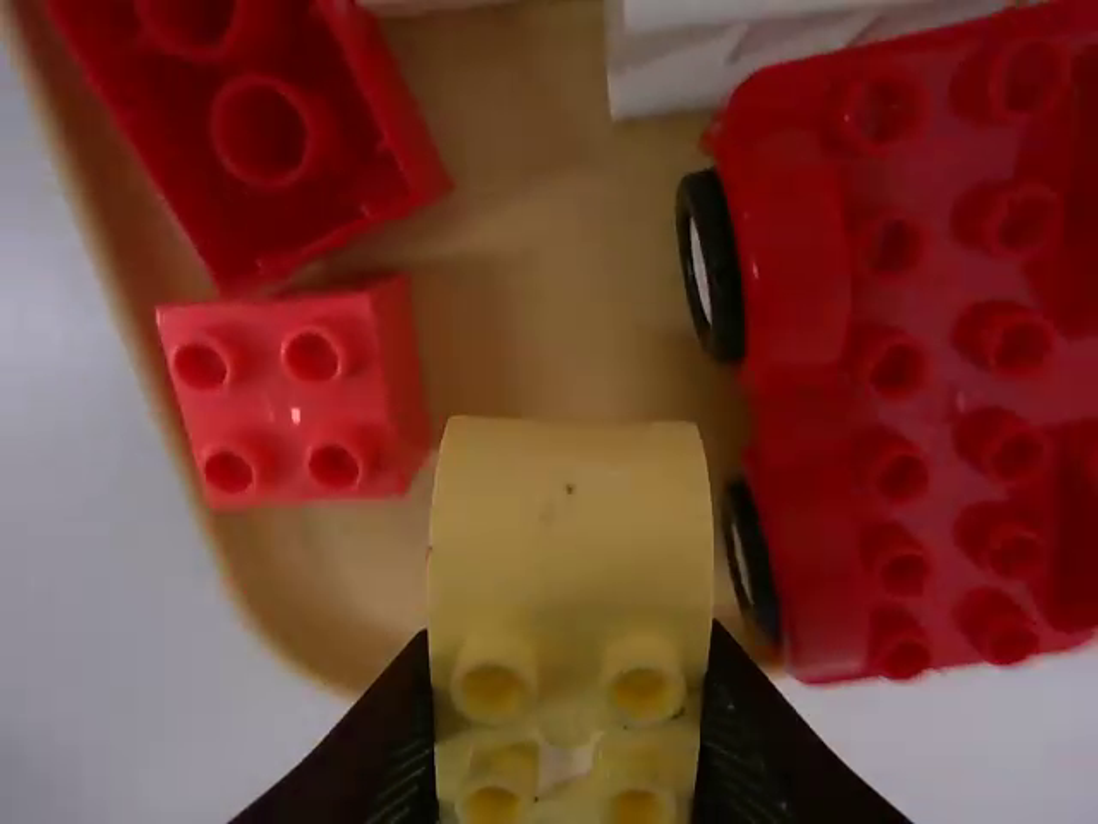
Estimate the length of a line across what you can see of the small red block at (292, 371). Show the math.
True size ≈ 3.1 cm
Edge pixels: (283, 298), (309, 500)
Size in pixels = √((309 − 283)² + (500 − 298)²) = 204 px
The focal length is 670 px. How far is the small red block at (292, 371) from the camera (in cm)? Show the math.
Distance from the camera = focal length × true size ÷ size in pixels = 670 × 3.1 ÷ 204 = 10.2 cm
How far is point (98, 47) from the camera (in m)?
0.085
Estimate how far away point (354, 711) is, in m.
0.068
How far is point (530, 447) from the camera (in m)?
0.079
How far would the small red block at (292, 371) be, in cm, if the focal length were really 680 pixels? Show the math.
Distance from the camera = focal length × true size ÷ size in pixels = 680 × 3.1 ÷ 204 = 10.3 cm
